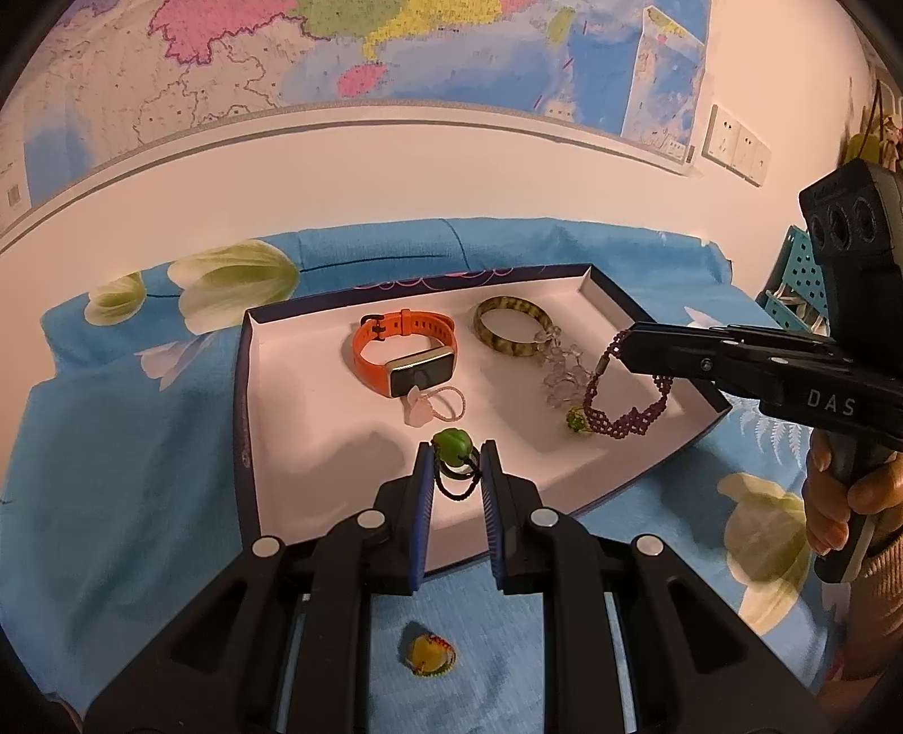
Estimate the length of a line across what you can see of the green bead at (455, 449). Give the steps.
True size ≈ 1.5 cm
Edge pixels: (446, 428), (462, 466)
Size in pixels = √((462 − 446)² + (466 − 428)²) = 41 px
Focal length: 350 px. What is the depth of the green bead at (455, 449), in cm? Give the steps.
Depth = focal length × true size / size in pixels = 350 × 1.5 / 41 = 12.8 cm
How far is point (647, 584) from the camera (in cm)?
5.3
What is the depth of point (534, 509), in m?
0.083
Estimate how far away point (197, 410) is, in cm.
17.2
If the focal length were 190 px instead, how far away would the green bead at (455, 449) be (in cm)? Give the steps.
Depth = focal length × true size / size in pixels = 190 × 1.5 / 41 = 7.0 cm
